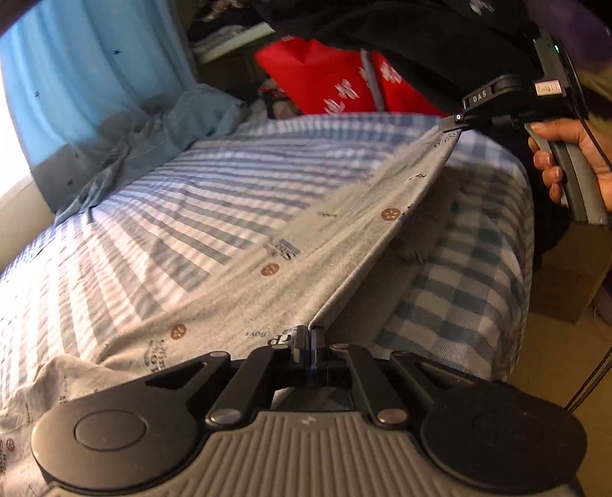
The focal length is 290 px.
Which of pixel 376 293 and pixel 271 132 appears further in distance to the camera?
pixel 271 132

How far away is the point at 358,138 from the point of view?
52.0 centimetres

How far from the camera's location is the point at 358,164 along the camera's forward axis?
1.381 ft

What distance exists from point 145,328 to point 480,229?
0.34 m

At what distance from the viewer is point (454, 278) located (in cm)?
21.0

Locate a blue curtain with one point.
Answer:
(88, 69)

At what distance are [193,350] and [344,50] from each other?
1.886 ft

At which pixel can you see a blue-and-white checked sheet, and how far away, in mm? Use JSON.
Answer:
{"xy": [161, 214], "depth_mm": 474}

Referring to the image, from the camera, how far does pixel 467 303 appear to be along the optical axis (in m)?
0.19

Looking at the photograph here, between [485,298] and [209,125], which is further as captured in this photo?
[209,125]

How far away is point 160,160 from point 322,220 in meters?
0.89

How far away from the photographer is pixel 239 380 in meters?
0.07

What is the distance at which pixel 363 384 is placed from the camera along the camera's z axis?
73mm

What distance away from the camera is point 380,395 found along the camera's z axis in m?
0.07

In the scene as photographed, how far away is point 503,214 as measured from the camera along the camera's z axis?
25.6 centimetres

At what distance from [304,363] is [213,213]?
14.10 inches

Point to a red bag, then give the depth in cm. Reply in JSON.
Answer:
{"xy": [329, 80], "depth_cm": 52.4}

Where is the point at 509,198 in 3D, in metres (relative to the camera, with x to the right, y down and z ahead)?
(0.243, -0.081, 0.276)

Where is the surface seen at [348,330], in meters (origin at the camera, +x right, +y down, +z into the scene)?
(0.027, 0.047, 0.198)

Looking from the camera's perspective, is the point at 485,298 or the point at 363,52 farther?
the point at 363,52
